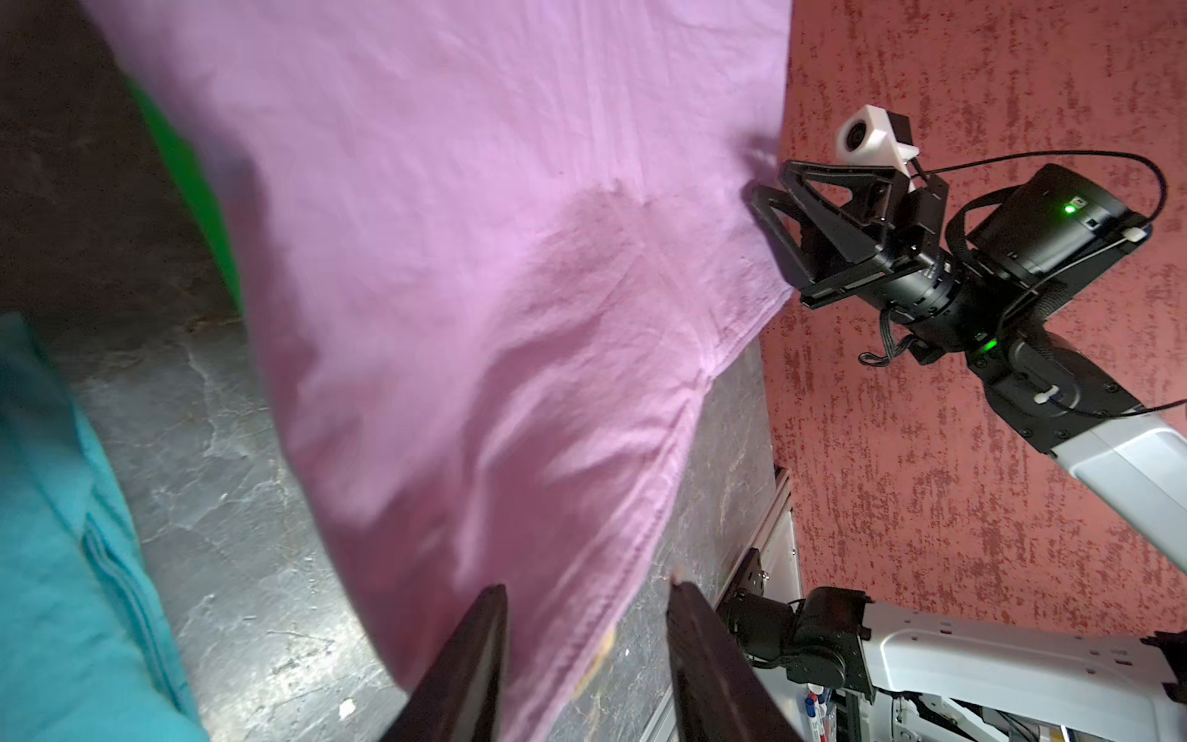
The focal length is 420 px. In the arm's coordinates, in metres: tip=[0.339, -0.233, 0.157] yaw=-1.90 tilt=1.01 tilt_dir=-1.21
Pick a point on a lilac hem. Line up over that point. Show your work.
Lilac hem: pixel (629, 565)
Where the gripper would land: (576, 598)
Error right in the picture ≈ 0.018 m
Error up in the picture ≈ 0.003 m
Picture right, in the arm's axes = (cos(yaw), sin(yaw)) = (cos(-1.90), sin(-1.90)) = (-0.323, -0.946)
Picture up, in the arm's axes = (-sin(yaw), cos(yaw)) = (0.946, -0.323)
Move = error right · picture right + error up · picture up = 0.018 · (-0.323, -0.946) + 0.003 · (0.946, -0.323) = (-0.003, -0.018) m
Target = tip + move = (0.339, -0.233) + (-0.003, -0.018) = (0.336, -0.251) m
Length of the move = √((-0.003)² + (-0.018)²) = 0.018 m
Already lined up (within 0.02 m)? 0.018 < 0.02, so yes
